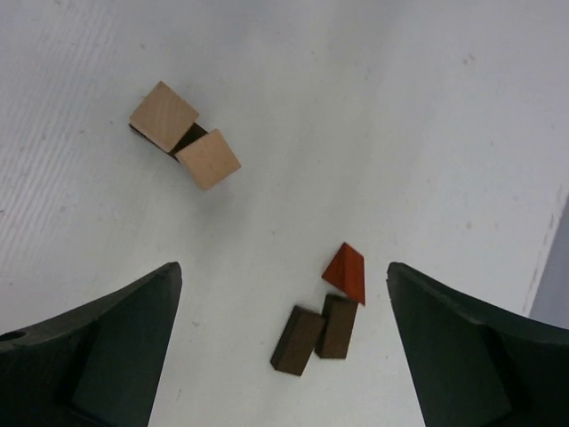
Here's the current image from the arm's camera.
If the dark notched block @ x=305, y=324 had been mistakenly moved to exactly where the light tan block @ x=164, y=116 is, which way would it need to go back in the image, right or left?
Right
To touch the dark notched block @ x=305, y=324, would the camera have to travel farther than the light tan block @ x=164, y=116 is from it?
Yes
First claim: the light tan block @ x=164, y=116 is not nearer the camera than the dark notched block @ x=305, y=324. Second claim: the dark notched block @ x=305, y=324 is not nearer the camera than the light tan block @ x=164, y=116. Which is mistaken, the second claim or the first claim?
The first claim
Drawing a vertical divider line midway between the dark notched block @ x=305, y=324 and the light tan block @ x=164, y=116, which side of it is the dark notched block @ x=305, y=324 on, left or right?
Right
